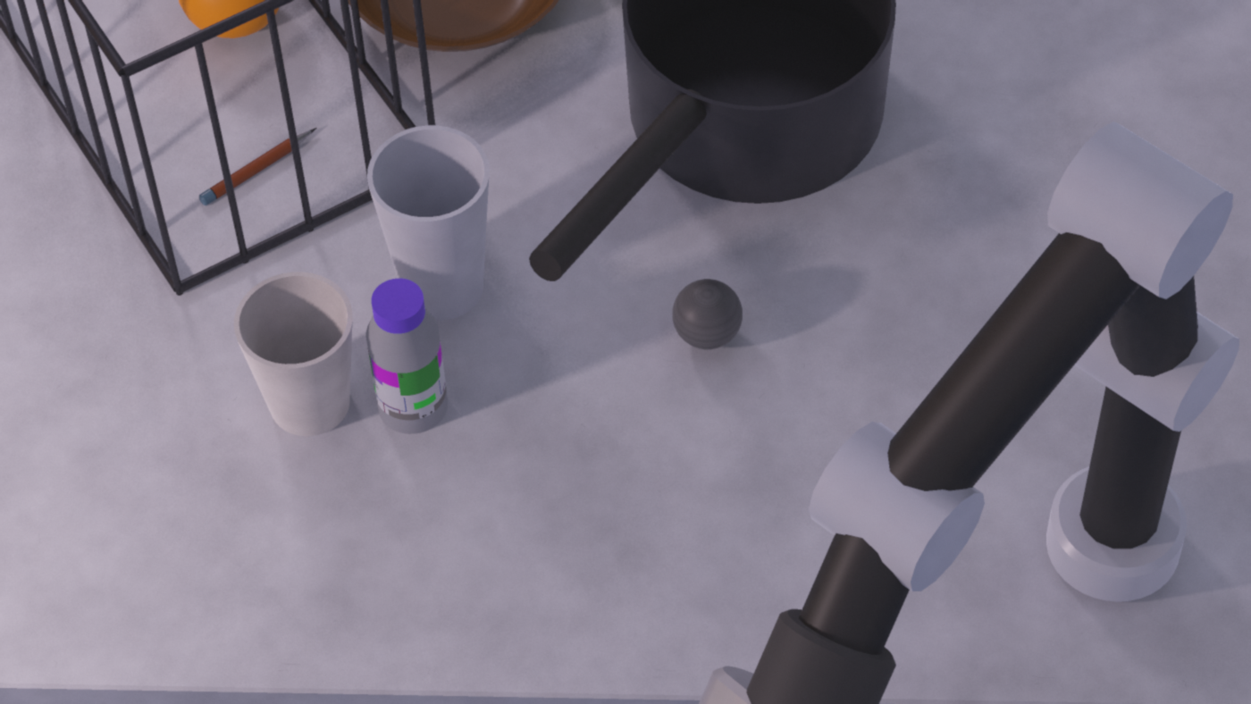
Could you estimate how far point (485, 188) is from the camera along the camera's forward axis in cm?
169.2

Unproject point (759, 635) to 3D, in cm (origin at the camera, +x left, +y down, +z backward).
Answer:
(-7.7, 16.2, -164.5)

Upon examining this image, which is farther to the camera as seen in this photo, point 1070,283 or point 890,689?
point 890,689

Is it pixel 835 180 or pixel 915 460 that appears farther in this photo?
pixel 835 180

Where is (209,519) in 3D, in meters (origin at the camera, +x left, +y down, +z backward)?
(0.244, 0.098, -1.698)

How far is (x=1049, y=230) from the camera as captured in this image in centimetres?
180.6

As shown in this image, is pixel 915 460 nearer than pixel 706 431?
Yes

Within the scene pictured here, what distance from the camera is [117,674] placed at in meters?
1.64

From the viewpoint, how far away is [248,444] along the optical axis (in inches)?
68.01

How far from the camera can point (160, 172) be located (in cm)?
184.8

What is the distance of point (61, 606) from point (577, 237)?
36.6cm

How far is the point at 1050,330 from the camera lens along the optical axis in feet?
4.44

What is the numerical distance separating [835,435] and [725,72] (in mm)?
287

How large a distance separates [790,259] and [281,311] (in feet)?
1.05

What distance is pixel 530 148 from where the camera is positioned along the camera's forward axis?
1852 mm

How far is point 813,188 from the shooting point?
1823 mm

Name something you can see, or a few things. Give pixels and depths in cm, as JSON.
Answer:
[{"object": "bottle", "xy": [406, 358], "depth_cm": 166.6}, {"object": "pen", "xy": [252, 169], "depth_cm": 183.8}]

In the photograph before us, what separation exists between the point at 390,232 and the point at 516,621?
24.3cm
